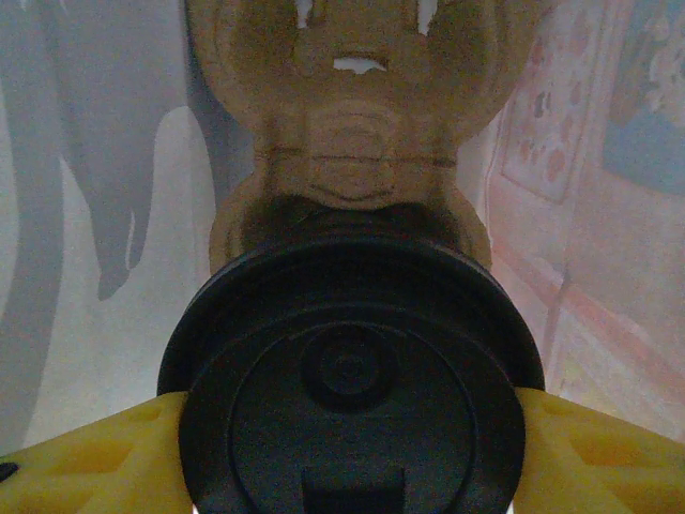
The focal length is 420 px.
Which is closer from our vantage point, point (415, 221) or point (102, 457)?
point (102, 457)

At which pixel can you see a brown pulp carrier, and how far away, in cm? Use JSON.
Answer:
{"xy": [348, 140], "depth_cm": 8.9}

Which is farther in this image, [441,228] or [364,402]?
[441,228]

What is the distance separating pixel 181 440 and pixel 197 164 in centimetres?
7.7

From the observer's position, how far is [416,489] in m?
0.083

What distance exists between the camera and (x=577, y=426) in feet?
0.240

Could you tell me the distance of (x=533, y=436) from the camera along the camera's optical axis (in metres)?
0.076

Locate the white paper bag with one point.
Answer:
(97, 333)

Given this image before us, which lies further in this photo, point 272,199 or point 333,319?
point 272,199

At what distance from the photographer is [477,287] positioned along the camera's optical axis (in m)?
0.083

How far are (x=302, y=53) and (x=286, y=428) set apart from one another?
80 mm

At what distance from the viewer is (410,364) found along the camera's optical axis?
0.078 m

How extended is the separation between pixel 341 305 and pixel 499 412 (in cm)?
3.6

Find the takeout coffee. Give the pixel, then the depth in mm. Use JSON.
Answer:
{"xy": [348, 354], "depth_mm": 78}

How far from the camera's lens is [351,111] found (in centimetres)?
8.7

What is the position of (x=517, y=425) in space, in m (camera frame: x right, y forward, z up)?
(0.034, 0.080, -0.033)

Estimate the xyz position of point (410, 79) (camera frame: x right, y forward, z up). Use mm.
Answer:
(15, 94, 40)

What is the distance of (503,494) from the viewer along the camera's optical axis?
0.269 feet

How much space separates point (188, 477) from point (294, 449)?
2.4 centimetres

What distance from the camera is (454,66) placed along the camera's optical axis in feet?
0.300
